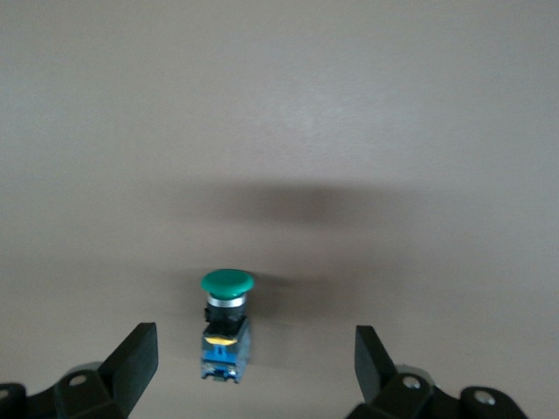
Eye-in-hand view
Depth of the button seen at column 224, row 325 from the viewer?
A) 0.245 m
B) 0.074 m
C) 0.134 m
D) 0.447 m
A) 0.245 m
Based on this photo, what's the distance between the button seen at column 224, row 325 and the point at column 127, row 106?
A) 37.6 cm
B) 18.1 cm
B) 18.1 cm
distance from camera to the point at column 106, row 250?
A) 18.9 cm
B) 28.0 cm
B) 28.0 cm
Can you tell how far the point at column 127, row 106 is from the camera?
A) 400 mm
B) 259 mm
B) 259 mm
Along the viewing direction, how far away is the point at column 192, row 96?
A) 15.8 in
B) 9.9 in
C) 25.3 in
B) 9.9 in
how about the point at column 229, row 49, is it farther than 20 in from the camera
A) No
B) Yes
A) No
